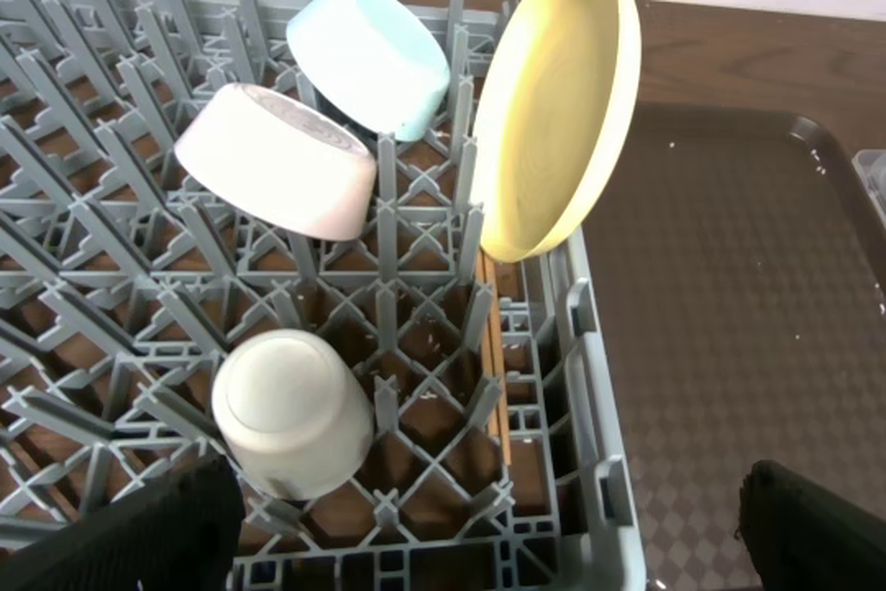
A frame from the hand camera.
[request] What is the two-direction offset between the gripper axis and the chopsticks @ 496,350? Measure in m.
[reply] 0.003 to the right and 0.114 down
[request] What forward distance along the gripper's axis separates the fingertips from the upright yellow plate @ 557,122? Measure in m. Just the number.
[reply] 0.282
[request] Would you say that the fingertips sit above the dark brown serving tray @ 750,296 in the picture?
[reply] no
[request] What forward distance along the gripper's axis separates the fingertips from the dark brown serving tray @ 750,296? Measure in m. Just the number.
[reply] 0.312
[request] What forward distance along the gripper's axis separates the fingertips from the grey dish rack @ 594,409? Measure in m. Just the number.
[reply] 0.143
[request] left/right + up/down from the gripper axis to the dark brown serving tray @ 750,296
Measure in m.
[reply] 0.208 to the right and 0.115 down
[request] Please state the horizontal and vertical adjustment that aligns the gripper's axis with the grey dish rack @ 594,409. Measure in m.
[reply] 0.052 to the right and 0.095 down
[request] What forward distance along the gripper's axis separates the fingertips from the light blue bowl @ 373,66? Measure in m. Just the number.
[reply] 0.301
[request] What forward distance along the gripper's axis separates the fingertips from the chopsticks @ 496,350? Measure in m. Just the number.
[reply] 0.228
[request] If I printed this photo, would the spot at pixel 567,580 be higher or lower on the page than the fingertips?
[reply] lower
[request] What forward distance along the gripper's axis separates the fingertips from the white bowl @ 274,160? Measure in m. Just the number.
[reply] 0.219
